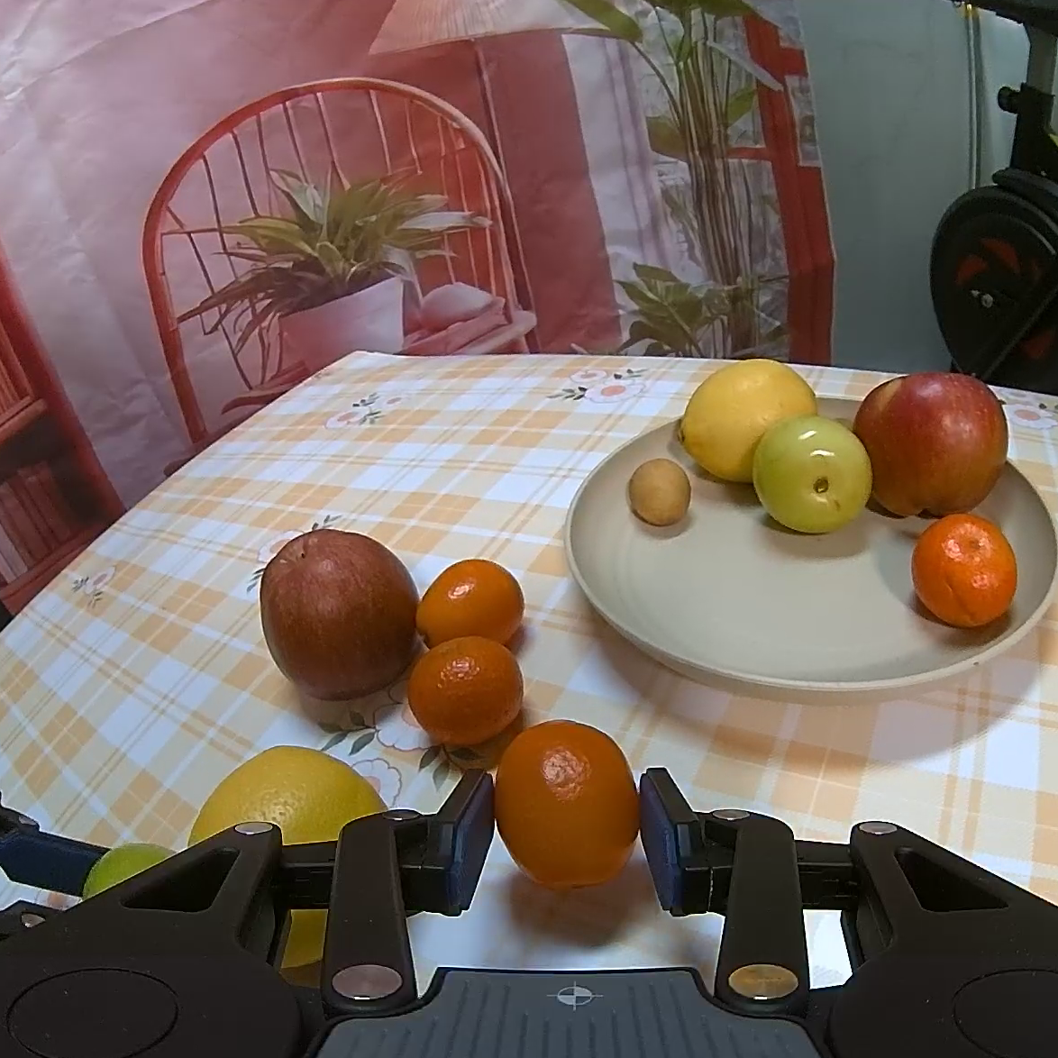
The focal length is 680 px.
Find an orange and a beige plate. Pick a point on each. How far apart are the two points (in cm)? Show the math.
Orange: at (564, 796), depth ≈ 13.8 cm
Beige plate: at (750, 605), depth ≈ 24.0 cm
Gap in the image plane ≈ 8.0 cm
Depth gap = 24.0 - 13.8 = 10.2 cm
Total distance = √(gap in the image plane² + depth gap²) = √(8.0² + 10.2²) = 13.0 cm
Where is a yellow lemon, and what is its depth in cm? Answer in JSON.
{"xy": [299, 788], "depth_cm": 15.9}
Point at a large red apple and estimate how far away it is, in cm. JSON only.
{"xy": [930, 430], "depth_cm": 22.0}
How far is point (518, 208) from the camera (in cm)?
66.1
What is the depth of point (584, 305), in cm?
76.9
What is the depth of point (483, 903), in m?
0.177
